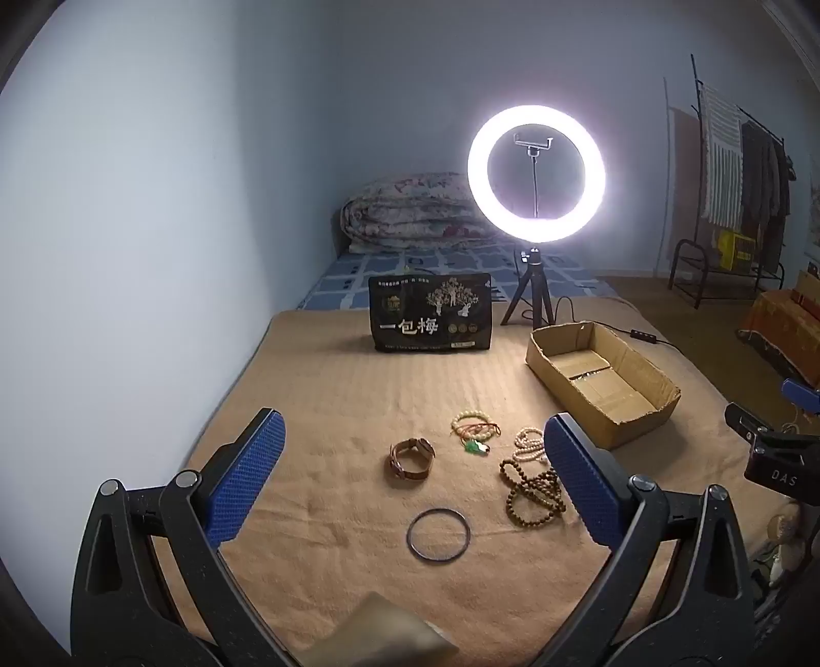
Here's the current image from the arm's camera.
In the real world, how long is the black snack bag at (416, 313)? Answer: 23.7cm
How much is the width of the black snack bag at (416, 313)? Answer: 15.0cm
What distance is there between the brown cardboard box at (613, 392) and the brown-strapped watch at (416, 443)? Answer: 35.1cm
